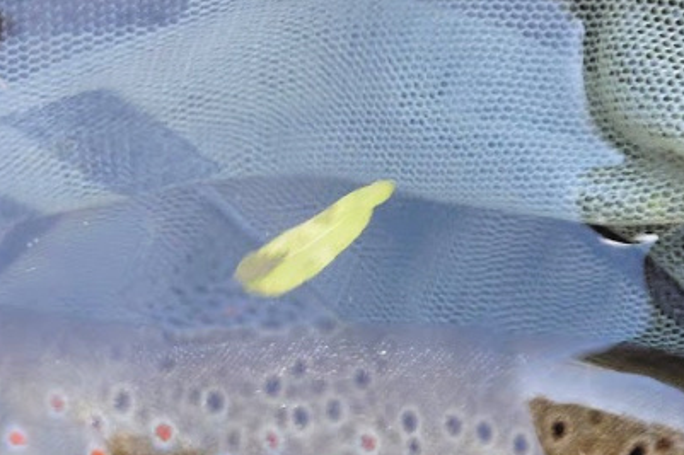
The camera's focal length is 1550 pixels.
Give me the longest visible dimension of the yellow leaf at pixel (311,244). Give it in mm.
about 45 mm
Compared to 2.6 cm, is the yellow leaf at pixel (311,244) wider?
no
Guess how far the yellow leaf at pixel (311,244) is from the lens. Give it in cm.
about 39.1 cm
